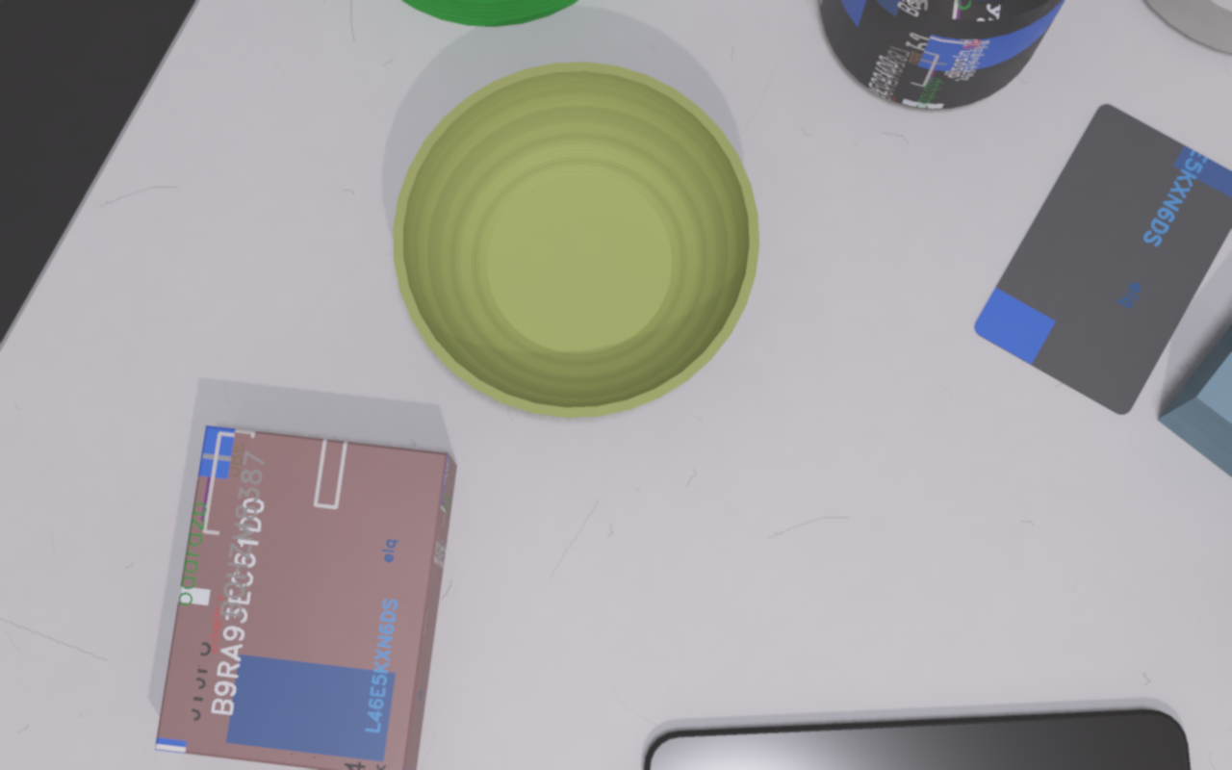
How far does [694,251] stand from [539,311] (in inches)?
2.01

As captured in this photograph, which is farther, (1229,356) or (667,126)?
(667,126)

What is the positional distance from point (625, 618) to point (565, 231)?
0.121 m

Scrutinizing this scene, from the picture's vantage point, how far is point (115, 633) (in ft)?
1.826

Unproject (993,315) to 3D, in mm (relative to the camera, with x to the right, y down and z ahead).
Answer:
(117, -22, 570)

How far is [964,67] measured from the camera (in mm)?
540

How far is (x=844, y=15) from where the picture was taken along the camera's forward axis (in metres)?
0.550

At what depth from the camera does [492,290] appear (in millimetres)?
570

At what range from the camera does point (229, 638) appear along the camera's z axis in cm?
52.8

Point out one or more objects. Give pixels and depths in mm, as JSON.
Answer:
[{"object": "box", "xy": [307, 603], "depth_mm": 529}, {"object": "bowl", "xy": [576, 240], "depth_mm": 572}]

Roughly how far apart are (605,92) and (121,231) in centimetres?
15.9

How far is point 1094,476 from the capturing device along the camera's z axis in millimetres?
561

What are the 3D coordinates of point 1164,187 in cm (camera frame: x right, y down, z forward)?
(17.1, -6.2, 57.6)

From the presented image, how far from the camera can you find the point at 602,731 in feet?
1.803

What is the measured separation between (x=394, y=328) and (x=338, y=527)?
72 mm

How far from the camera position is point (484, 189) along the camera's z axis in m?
0.570
